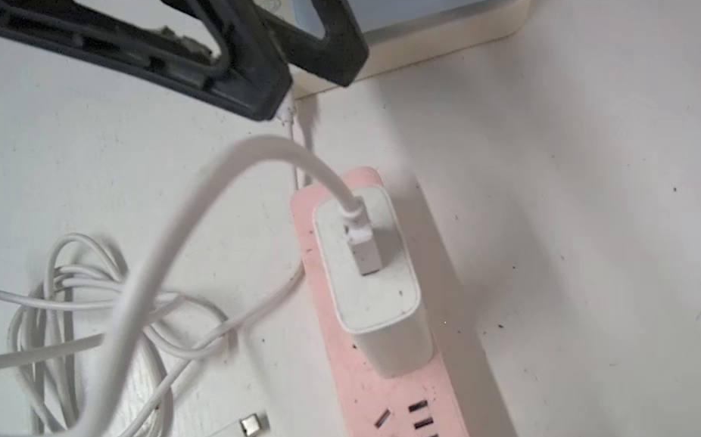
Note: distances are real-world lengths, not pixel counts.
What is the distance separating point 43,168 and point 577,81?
0.995 feet

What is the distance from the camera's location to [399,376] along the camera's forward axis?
19.6cm

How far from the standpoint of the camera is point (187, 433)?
23.3 cm

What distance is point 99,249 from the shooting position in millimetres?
280

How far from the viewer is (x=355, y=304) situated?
151mm

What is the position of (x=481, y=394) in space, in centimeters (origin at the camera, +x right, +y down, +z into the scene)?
(5.8, 7.2, 21.2)

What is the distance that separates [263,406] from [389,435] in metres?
0.069

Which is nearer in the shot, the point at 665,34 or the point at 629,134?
the point at 629,134

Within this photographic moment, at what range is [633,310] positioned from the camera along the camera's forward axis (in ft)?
0.702

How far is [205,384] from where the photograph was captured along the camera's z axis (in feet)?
0.792

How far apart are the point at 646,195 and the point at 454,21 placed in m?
0.133

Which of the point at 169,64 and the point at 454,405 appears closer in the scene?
the point at 169,64

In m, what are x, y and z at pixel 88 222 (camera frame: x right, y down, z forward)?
(-0.137, 0.004, 0.297)

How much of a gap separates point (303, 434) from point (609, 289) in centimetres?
15.1

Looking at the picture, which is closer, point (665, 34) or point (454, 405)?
point (454, 405)

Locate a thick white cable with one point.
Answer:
(162, 265)

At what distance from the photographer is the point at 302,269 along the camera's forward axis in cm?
25.5

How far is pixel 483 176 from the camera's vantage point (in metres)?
0.260
